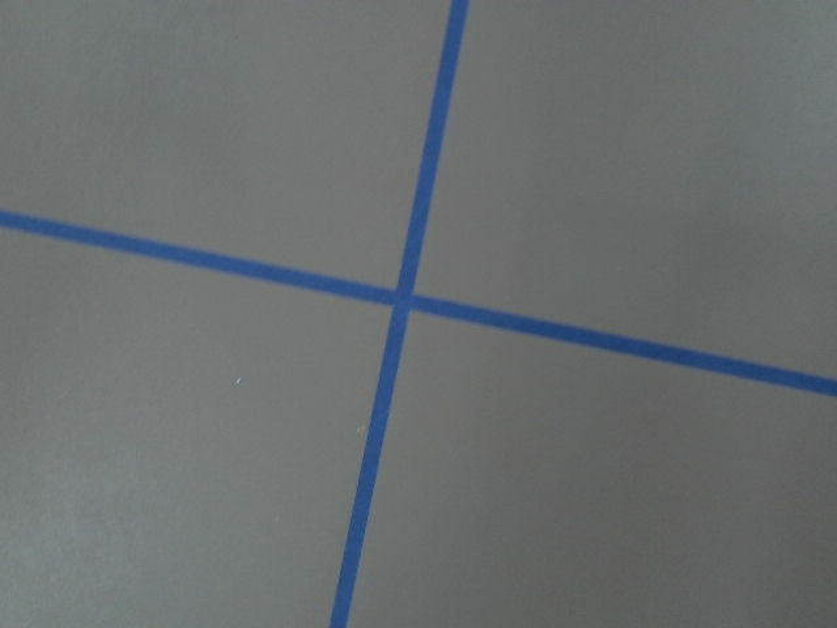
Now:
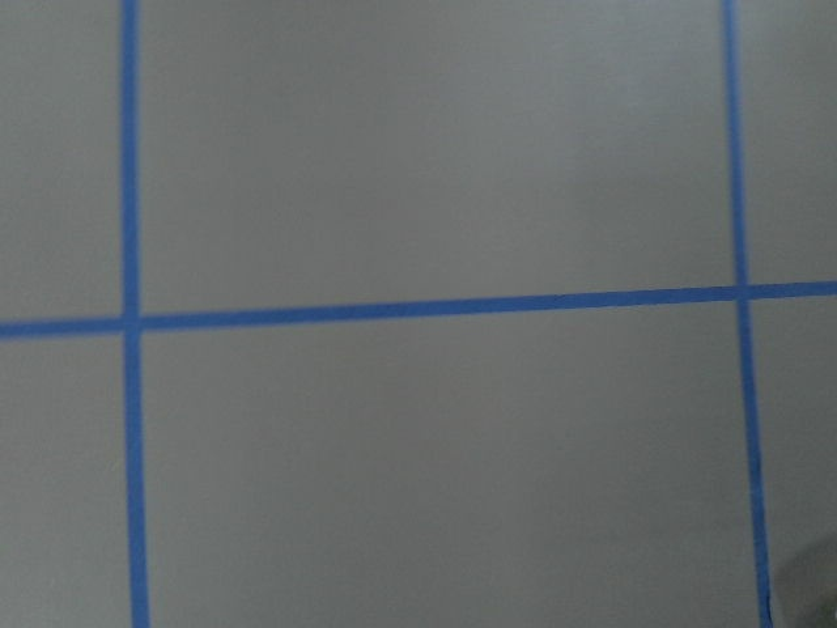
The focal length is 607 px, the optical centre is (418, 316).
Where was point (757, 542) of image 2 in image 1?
out of view
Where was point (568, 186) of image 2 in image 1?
out of view
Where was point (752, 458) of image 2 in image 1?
out of view
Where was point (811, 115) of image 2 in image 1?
out of view
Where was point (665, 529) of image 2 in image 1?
out of view
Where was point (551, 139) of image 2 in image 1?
out of view
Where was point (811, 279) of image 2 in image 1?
out of view
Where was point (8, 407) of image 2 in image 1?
[271, 356]
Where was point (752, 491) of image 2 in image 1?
out of view
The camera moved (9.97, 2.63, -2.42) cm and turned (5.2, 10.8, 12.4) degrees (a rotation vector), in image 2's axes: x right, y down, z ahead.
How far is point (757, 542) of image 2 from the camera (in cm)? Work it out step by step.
In image 1: out of view, so can't triangulate
Depth by eye ≈ 41.2 cm
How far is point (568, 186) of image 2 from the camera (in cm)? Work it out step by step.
In image 1: out of view, so can't triangulate
Depth by eye ≈ 39.7 cm
